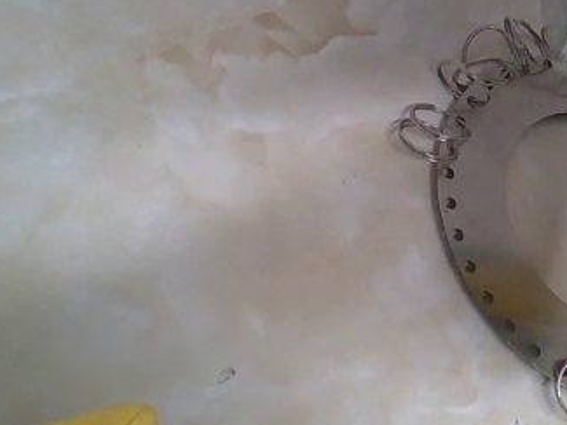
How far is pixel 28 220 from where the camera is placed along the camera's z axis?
19.5cm

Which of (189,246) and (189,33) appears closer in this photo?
(189,246)

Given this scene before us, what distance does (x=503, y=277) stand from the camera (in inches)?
8.96

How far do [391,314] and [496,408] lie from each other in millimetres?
45

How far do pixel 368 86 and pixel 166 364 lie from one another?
4.61 inches

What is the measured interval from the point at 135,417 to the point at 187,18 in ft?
0.550

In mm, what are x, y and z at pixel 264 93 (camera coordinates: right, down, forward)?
(-6, -40, 229)

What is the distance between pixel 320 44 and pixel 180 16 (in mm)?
48

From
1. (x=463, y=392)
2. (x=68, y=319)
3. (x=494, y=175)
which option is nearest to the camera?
(x=68, y=319)

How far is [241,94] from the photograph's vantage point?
0.226m

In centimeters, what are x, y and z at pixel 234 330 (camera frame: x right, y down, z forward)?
(-1.3, 3.3, 19.9)

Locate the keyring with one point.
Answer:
(478, 265)

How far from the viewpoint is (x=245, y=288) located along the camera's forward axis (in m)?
0.204

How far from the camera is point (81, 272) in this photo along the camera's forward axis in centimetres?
19.4

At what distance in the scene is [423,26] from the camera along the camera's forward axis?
0.847 ft

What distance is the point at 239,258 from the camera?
8.13 inches

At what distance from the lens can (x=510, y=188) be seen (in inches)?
9.54
